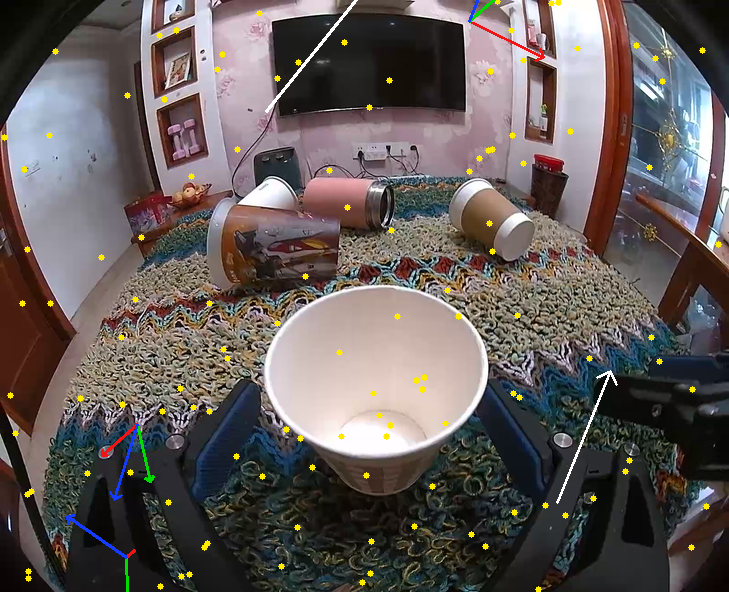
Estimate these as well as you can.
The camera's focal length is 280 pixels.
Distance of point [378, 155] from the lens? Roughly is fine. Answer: 1463 mm, roughly.
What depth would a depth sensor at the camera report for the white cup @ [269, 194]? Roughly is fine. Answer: The camera is 317 mm from the white cup @ [269, 194].
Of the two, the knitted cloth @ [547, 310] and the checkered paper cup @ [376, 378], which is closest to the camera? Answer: Should be the checkered paper cup.
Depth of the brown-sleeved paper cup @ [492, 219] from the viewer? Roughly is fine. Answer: 255 mm.
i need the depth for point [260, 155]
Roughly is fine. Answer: That's 1174 mm.
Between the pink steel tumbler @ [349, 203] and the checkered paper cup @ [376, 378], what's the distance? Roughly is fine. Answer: My estimate is 232 mm.
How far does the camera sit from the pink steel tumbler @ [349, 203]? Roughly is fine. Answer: Maybe 309 mm.
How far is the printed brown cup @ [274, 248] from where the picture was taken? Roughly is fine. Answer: 222 mm or so.
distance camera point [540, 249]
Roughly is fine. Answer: 292 mm from the camera.
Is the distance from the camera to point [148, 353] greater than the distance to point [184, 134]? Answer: No
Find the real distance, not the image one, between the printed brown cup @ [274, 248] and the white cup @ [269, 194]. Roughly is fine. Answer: Best guess: 139 mm.
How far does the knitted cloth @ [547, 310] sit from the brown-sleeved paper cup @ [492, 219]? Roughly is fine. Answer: The distance is about 106 mm.
